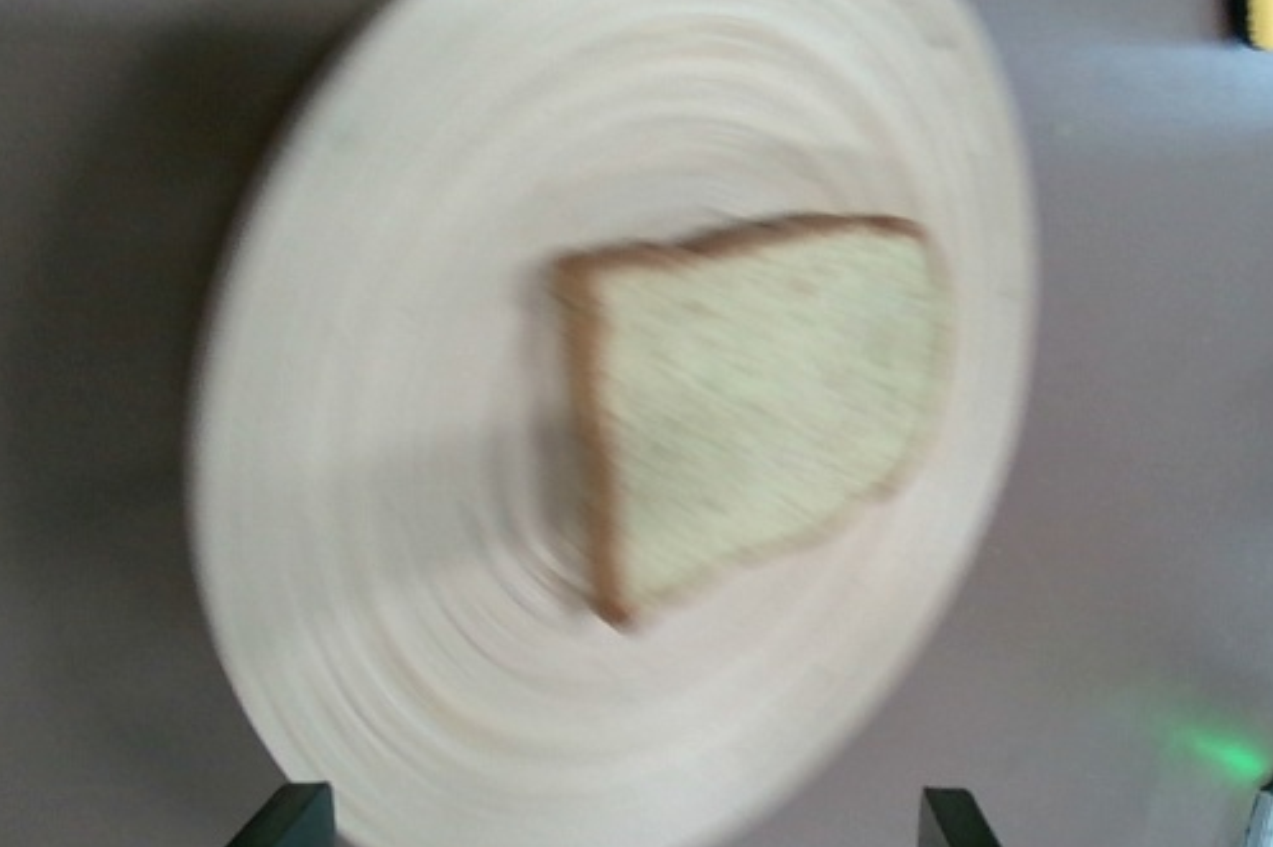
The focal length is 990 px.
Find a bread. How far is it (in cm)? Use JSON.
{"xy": [758, 366], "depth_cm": 31.7}
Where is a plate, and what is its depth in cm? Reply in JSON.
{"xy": [700, 47], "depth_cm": 28.3}
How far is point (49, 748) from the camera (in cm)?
23.7
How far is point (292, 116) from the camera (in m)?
0.23
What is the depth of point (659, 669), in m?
0.36
